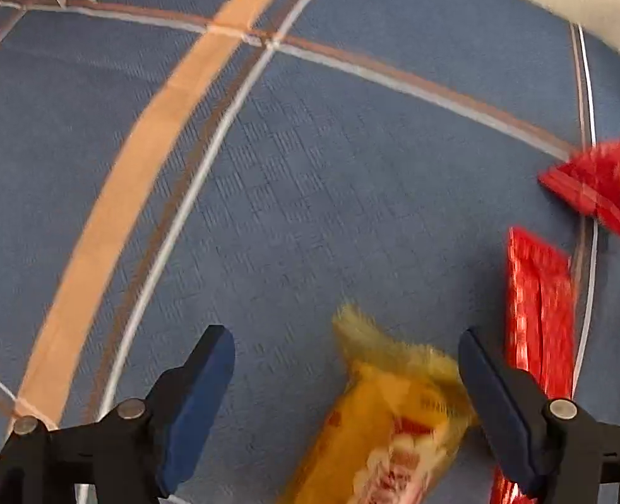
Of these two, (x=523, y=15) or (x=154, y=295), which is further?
(x=523, y=15)

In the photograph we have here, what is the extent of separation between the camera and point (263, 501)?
0.135m

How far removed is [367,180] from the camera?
0.571 feet

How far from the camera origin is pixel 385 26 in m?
0.204

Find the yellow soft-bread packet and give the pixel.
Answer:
(377, 460)

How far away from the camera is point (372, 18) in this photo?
0.206 metres

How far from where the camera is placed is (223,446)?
141mm

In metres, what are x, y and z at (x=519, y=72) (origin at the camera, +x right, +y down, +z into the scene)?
(0.133, -0.114, 0.201)

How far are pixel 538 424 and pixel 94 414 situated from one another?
164 mm

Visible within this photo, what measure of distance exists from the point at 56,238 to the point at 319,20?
190 millimetres

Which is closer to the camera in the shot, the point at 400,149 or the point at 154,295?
the point at 154,295

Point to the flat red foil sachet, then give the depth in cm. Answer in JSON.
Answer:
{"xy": [538, 303], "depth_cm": 13.1}

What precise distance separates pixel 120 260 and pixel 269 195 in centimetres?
7.4

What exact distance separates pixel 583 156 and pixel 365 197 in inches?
4.76

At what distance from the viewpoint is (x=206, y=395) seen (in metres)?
0.091

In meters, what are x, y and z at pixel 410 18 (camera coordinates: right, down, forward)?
(0.062, -0.150, 0.209)

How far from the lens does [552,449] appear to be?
61 millimetres

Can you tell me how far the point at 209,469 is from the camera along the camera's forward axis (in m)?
0.138

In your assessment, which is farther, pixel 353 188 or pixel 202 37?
pixel 202 37
